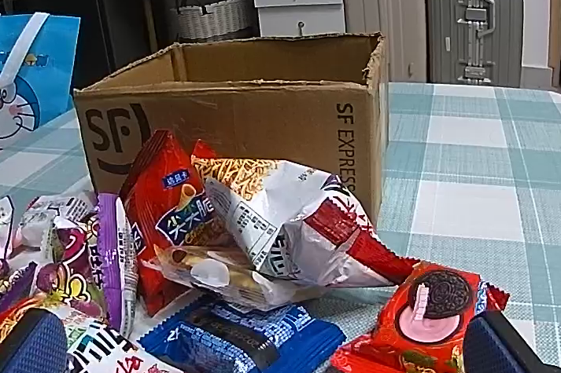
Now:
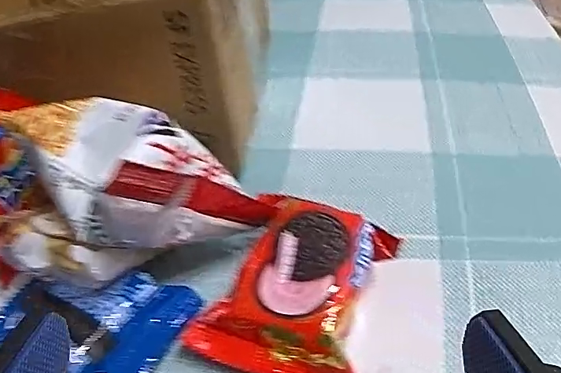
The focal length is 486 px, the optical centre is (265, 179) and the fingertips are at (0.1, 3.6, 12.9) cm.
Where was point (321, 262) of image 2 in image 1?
[450, 306]
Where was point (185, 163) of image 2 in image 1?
[354, 218]
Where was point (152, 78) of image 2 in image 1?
[315, 155]
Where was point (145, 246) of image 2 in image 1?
[310, 283]
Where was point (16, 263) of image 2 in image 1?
[192, 283]
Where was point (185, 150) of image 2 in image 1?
[353, 208]
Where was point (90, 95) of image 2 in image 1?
[269, 158]
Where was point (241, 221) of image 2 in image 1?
[383, 275]
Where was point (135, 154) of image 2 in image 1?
[323, 203]
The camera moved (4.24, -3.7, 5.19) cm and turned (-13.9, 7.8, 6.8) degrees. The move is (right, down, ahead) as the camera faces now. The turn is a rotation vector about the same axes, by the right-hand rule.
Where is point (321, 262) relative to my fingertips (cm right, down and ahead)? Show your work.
Match in image 1: (450, 306)
Lens distortion: too large to triangulate
Estimated depth: about 19.8 cm
Right of the camera = (x - centre x) * depth / focal length = (321 - 265) * 19.8 / 486 = 2.3 cm
Down from the camera = (y - centre y) * depth / focal length = (262 - 179) * 19.8 / 486 = 3.4 cm
From the fingertips = (right, down, depth) - fingertips = (2.3, 3.4, 19.8) - (0.1, 3.6, 12.9) = (2.2, -0.2, 6.9) cm
Is that point where the fingertips would close? no
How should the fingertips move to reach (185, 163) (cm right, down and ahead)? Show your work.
Match in image 1: (354, 218)
Lens distortion: small
Corrected for the turn = (354, 218) rotated by (13.9, -7.8, -6.8) degrees = (284, 93)
Parallax in x = 284 - 185 = 99 px
Pixels from centre = 284 - 265 = 19 px
Depth = (focal length * move right - pixels from centre * move ahead) / parallax = (486 * 4.24 - 19 * 5.19) / 99 = (2060.64 - 98.61) / 99 = 1962.03 / 99 = 19.8 cm
Right of the camera = (x - centre x) * depth / focal length = (185 - 265) * 19.8 / 486 = -3.3 cm
Down from the camera = (y - centre y) * depth / focal length = (163 - 179) * 19.8 / 486 = -0.7 cm
From the fingertips = (right, down, depth) - fingertips = (-3.3, -0.7, 19.8) - (0.1, 3.6, 12.9) = (-3.4, -4.3, 6.9) cm
Is that point where the fingertips would close? no
